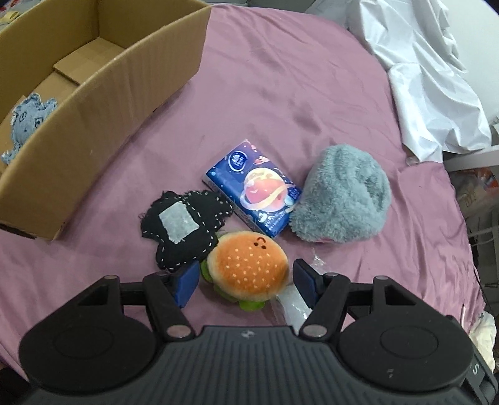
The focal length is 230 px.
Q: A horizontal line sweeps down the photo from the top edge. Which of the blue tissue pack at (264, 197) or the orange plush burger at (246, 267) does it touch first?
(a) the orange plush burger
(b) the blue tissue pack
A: b
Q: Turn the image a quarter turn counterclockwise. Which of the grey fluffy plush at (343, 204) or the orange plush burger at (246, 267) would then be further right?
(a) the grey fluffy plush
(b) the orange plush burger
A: b
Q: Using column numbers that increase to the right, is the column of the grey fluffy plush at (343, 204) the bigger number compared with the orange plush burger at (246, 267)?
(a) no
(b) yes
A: b
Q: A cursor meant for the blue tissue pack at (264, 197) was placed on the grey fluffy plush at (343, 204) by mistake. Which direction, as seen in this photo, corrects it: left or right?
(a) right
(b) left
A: b
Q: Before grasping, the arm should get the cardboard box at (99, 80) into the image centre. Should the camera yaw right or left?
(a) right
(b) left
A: b
